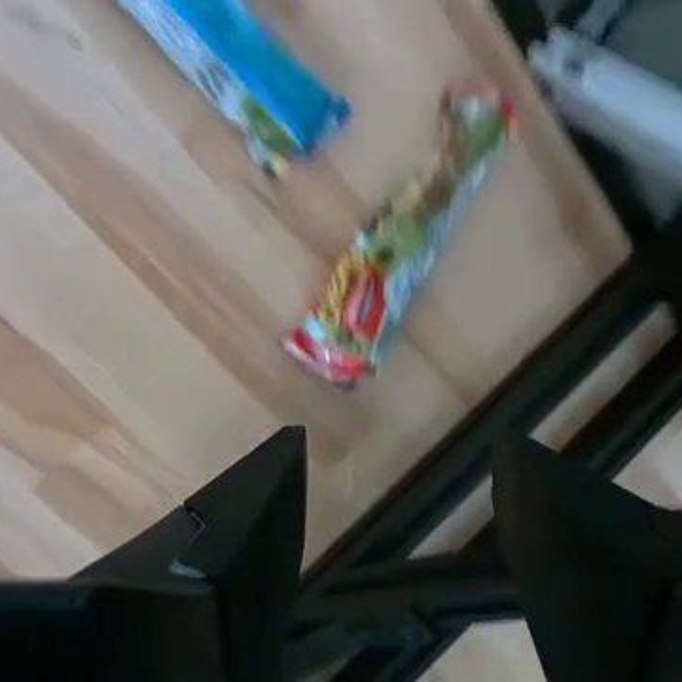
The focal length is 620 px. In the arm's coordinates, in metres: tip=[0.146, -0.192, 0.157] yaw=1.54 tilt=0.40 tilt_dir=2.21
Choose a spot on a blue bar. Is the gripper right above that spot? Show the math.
Blue bar: pixel (237, 69)
Going straight down, the gripper lands at: (253, 358)
Offset right in the image ~ -0.009 m
Offset up in the image ~ 0.104 m
Image right, in the arm's axes = (cos(yaw), sin(yaw)) = (cos(1.54), sin(1.54)) = (0.031, 1.000)
Image up, in the arm's axes = (-sin(yaw), cos(yaw)) = (-1.000, 0.031)
Move = offset right * image right + offset up * image up = -0.009 * (0.031, 1.000) + 0.104 * (-1.000, 0.031) = (-0.104, -0.006) m
New position = tip + move = (0.146, -0.192) + (-0.104, -0.006) = (0.042, -0.198) m
Length of the move = sqrt((-0.104)**2 + (-0.006)**2) = 0.104 m
Lined up (within 0.02 m)? 0.104 >= 0.02, so no
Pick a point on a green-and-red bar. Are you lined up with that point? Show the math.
Green-and-red bar: pixel (394, 247)
Going straight down, the gripper lands at: (253, 358)
Offset right in the image ~ 0.055 m
Offset up in the image ~ 0.046 m
Image right, in the arm's axes = (cos(yaw), sin(yaw)) = (cos(1.54), sin(1.54)) = (0.031, 1.000)
Image up, in the arm's axes = (-sin(yaw), cos(yaw)) = (-1.000, 0.031)
Move = offset right * image right + offset up * image up = 0.055 * (0.031, 1.000) + 0.046 * (-1.000, 0.031) = (-0.044, 0.056) m
New position = tip + move = (0.146, -0.192) + (-0.044, 0.056) = (0.102, -0.136) m
Length of the move = sqrt((-0.044)**2 + 0.056**2) = 0.071 m
Lined up (within 0.02 m)? 0.071 >= 0.02, so no
